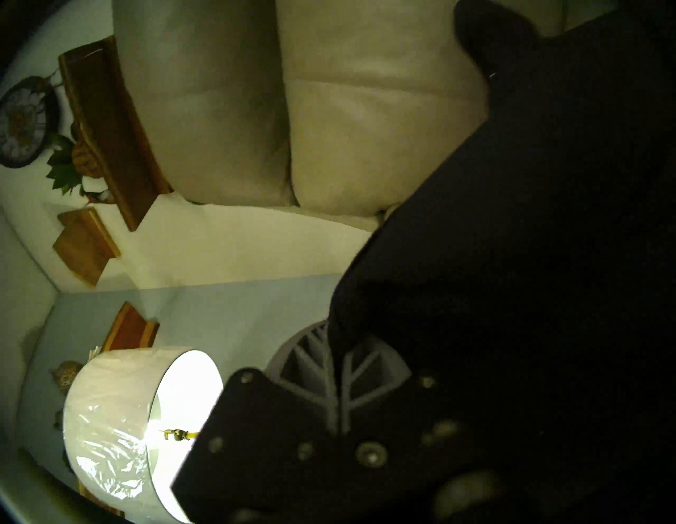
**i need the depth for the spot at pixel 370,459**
1.9 inches

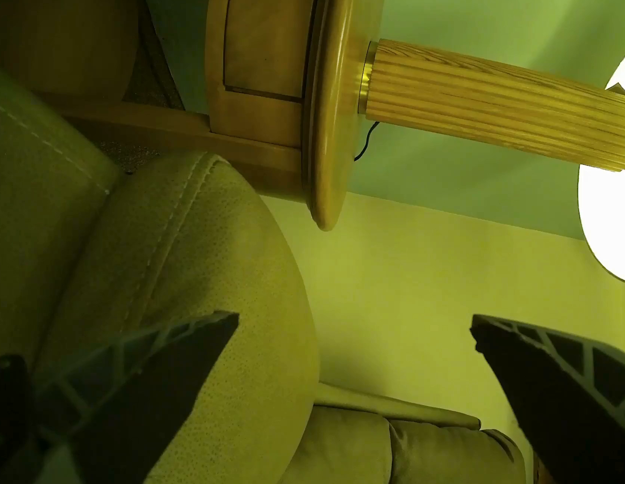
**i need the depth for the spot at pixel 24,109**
4.4 inches

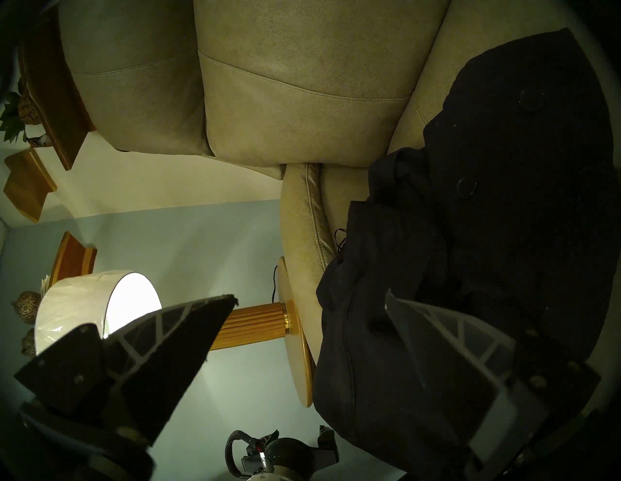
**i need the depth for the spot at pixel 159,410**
2.5 inches

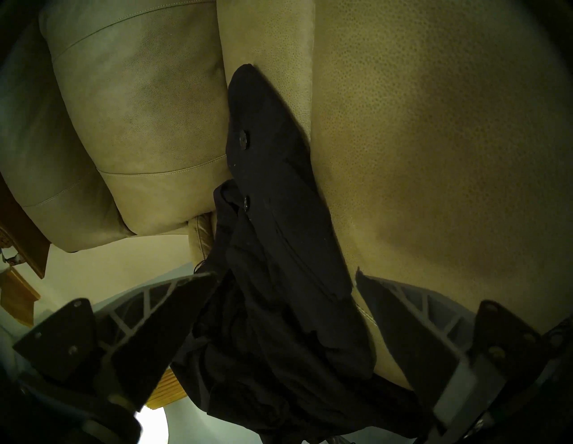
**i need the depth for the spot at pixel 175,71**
13.0 inches

